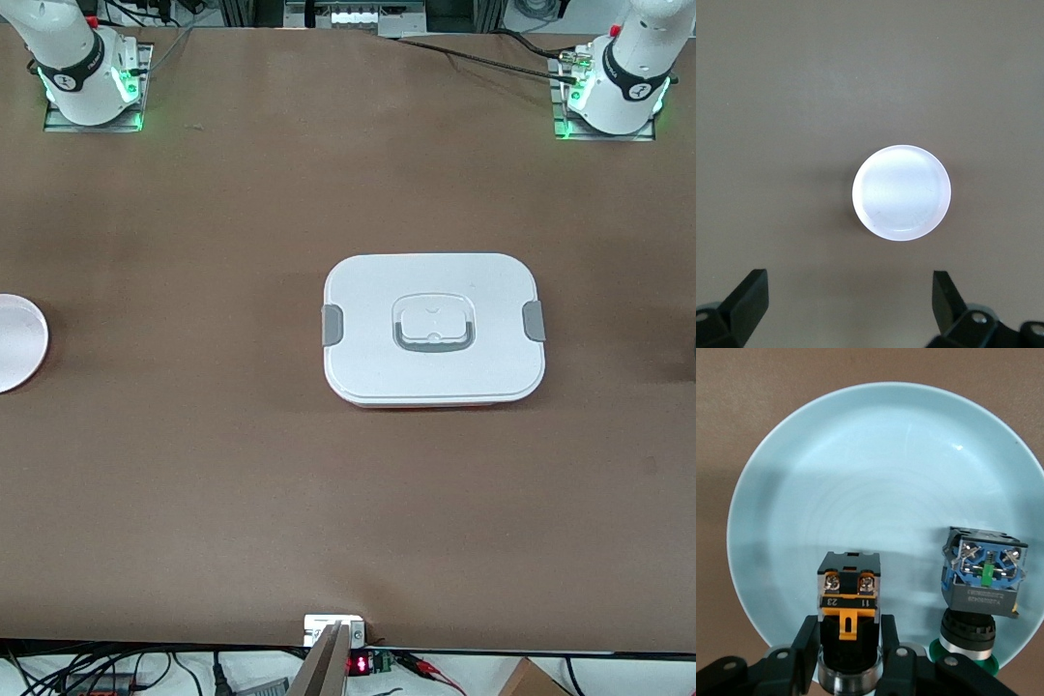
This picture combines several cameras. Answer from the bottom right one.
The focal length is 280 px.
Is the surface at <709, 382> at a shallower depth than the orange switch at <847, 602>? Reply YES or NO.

NO

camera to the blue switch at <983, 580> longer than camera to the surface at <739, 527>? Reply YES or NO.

NO

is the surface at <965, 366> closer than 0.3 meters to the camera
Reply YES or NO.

YES

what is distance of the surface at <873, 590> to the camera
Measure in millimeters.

130 millimeters

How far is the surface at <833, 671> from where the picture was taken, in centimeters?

12.7 centimeters

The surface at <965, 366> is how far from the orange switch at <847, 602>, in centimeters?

13.5 centimeters

